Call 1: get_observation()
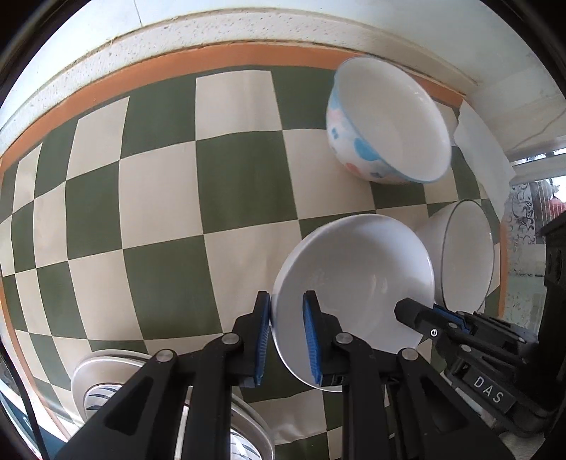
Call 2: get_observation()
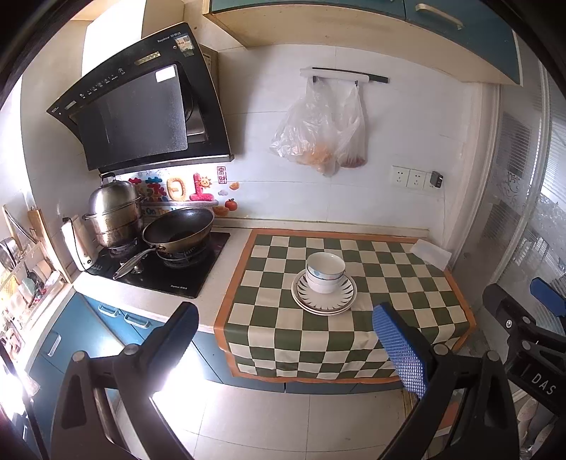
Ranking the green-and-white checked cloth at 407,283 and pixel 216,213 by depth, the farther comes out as pixel 216,213.
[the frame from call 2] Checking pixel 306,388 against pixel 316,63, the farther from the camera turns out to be pixel 306,388.
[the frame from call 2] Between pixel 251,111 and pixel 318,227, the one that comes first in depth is pixel 251,111.
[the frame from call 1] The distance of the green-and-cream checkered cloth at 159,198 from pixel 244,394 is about 18.4 centimeters.
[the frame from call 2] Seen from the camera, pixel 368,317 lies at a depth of 59.8 centimeters.
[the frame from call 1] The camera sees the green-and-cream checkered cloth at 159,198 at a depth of 15.0 centimeters.
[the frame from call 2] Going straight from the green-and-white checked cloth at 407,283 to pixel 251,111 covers 88.6 centimeters.
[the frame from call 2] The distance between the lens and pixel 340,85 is 63.0 centimeters.
